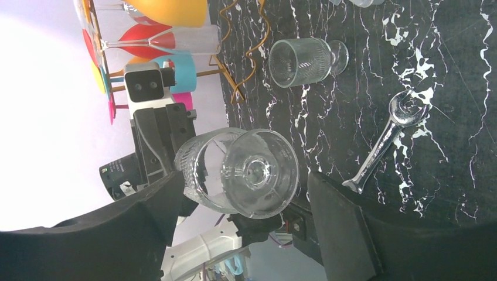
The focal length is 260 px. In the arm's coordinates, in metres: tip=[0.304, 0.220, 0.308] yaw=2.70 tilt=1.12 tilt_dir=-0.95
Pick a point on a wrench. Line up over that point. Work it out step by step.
Wrench: pixel (404, 118)
Going straight down, the gripper lands at: (472, 107)
Error right in the picture: about -0.065 m
Error up in the picture: about -0.029 m
Picture right, in the arm's axes = (cos(yaw), sin(yaw)) = (cos(2.70), sin(2.70)) = (-0.904, 0.427)
Picture up, in the arm's axes = (-sin(yaw), cos(yaw)) = (-0.427, -0.904)
Move = error right * picture right + error up * picture up = -0.065 * (-0.904, 0.427) + (-0.029) * (-0.427, -0.904) = (0.071, -0.002) m
Target = tip + move = (0.304, 0.220) + (0.071, -0.002) = (0.375, 0.218) m
Length of the move = sqrt(0.071^2 + (-0.002)^2) = 0.071 m
Lined up to begin with (within 0.02 m)? 0.071 >= 0.02, so no
